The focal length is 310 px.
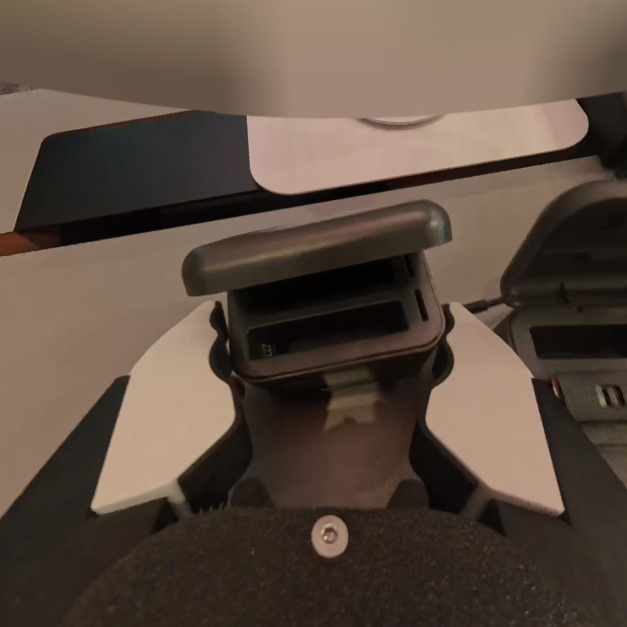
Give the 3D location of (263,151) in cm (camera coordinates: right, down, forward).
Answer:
(-3.3, -11.2, 22.1)

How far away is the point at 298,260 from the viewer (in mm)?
80

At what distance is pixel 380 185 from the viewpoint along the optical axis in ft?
0.664

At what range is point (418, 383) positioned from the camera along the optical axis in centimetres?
14.5

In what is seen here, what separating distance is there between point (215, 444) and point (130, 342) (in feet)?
0.435

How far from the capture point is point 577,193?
7.4cm

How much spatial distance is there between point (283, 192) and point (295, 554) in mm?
194

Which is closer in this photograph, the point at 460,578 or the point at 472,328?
the point at 460,578

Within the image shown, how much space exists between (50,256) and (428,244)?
0.762 ft

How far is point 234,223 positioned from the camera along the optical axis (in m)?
0.201

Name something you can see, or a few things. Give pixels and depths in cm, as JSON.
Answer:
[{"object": "dark grey charger", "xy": [337, 329], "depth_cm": 11.3}]

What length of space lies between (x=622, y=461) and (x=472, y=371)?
0.103m

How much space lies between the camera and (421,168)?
0.643 ft

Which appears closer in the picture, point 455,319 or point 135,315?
point 455,319

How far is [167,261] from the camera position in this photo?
195mm

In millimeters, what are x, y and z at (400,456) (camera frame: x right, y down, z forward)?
(39, 63, 133)

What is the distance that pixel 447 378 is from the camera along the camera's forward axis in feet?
0.275

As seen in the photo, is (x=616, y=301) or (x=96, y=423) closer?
(x=96, y=423)
